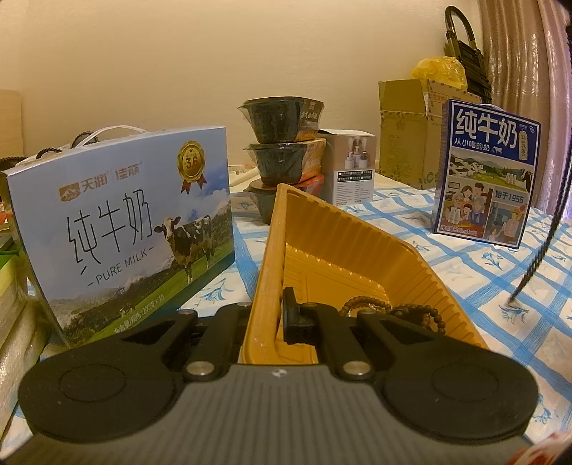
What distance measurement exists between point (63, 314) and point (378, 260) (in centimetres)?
36.4

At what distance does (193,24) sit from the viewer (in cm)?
86.7

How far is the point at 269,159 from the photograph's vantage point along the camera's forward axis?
1.659 feet

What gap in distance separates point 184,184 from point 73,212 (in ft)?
0.445

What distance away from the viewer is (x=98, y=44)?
75.2cm

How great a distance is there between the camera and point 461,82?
3.429 feet

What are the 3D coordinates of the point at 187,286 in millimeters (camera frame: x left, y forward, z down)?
(114, 311, 75)

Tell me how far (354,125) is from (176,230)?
1.210 m

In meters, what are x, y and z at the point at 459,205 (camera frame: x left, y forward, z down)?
(-0.371, 0.457, -0.042)

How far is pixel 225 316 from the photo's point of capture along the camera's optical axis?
3.63 inches

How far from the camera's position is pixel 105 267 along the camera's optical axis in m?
0.200

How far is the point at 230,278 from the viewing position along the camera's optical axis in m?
0.363

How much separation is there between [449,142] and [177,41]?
1.086 m

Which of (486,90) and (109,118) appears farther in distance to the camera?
(486,90)

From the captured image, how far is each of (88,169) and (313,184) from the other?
17.85 inches

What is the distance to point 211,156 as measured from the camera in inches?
12.46

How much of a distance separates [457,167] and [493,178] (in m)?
0.087

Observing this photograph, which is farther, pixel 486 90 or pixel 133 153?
pixel 486 90

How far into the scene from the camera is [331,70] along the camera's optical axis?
1.125 metres

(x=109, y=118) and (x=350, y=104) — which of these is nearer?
(x=109, y=118)

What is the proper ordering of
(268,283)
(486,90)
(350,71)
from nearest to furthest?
1. (268,283)
2. (350,71)
3. (486,90)

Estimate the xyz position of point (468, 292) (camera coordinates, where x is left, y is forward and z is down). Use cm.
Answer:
(-27.3, 30.4, 9.6)

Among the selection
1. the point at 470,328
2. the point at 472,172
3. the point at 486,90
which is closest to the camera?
the point at 470,328
